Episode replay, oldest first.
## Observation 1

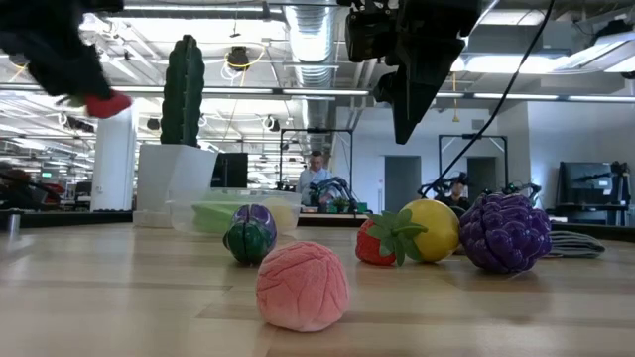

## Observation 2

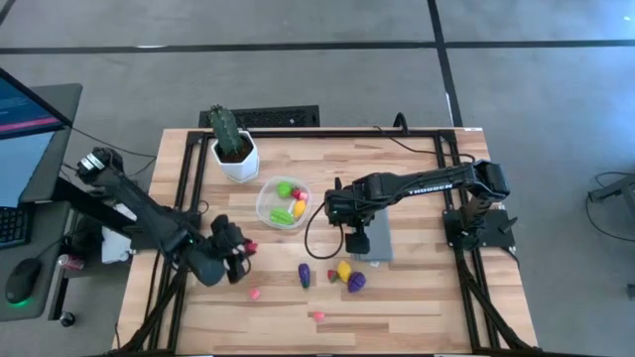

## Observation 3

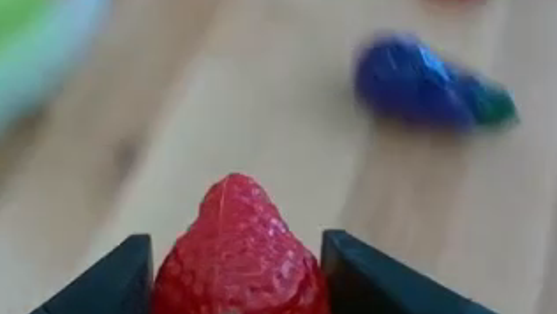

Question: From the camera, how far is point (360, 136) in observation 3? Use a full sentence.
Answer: Point (360, 136) in observation 3 has a depth from the camera of 27.3 centimetres.

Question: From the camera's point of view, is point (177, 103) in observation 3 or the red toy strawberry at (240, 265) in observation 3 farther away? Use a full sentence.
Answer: As for the red toy strawberry at (240, 265) in observation 3 and point (177, 103) in observation 3, the farther away is point (177, 103) in observation 3.

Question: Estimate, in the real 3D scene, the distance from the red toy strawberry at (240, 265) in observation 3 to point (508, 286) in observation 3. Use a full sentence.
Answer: The segment joining the red toy strawberry at (240, 265) in observation 3 and point (508, 286) in observation 3 has a length of 19.7 centimetres.

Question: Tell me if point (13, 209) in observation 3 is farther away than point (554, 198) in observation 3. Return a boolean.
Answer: false

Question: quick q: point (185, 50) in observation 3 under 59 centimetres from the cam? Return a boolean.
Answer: true

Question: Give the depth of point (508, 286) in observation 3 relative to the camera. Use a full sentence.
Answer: The z-distance from the camera to point (508, 286) in observation 3 is 26.0 centimetres.

